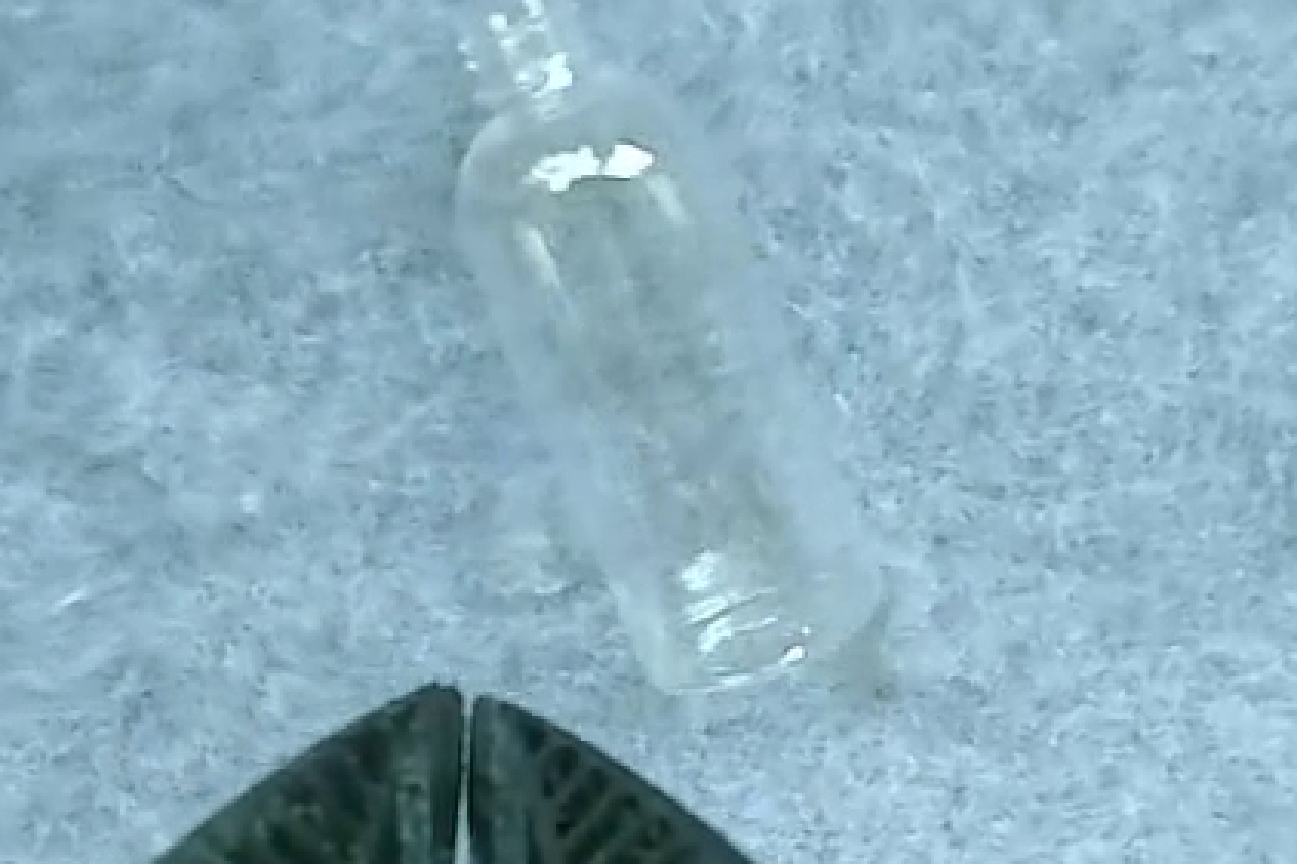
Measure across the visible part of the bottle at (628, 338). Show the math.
True size: about 4.6 cm
Endpoints: (521, 383), (765, 283)
Size in the image = sqrt((765 - 521)^2 + (383 - 283)^2) = 264 px
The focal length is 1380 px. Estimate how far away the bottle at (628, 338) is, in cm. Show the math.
Distance = focal length * true size / size in the image = 1380 * 4.6 / 264 = 24.0 cm
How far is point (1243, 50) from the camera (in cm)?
23.2
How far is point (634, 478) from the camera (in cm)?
24.5
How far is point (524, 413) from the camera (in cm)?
24.2
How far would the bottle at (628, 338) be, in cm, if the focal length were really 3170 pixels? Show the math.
Distance = focal length * true size / size in the image = 3170 * 4.6 / 264 = 55.2 cm
